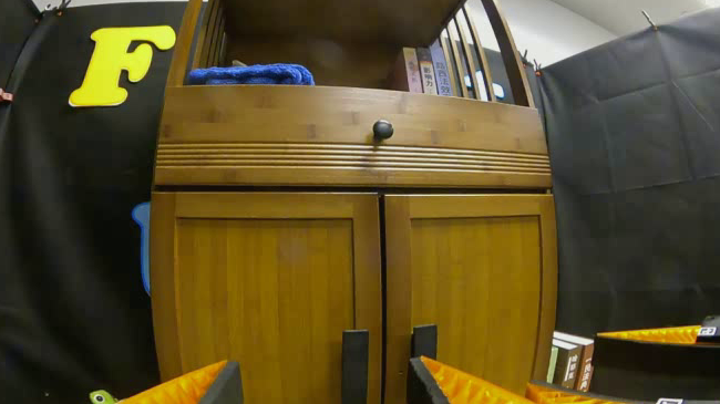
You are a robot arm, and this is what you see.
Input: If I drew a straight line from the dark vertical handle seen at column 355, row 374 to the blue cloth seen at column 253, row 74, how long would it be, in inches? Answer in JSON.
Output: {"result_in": 19.0}
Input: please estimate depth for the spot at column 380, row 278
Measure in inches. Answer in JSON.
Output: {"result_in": 16.7}
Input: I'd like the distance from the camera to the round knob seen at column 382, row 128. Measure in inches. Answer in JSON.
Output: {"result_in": 17.3}
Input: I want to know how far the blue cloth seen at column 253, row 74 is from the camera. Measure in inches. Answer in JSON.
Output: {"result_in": 18.8}
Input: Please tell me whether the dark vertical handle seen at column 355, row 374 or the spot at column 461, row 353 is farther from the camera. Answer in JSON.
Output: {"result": "spot at column 461, row 353"}
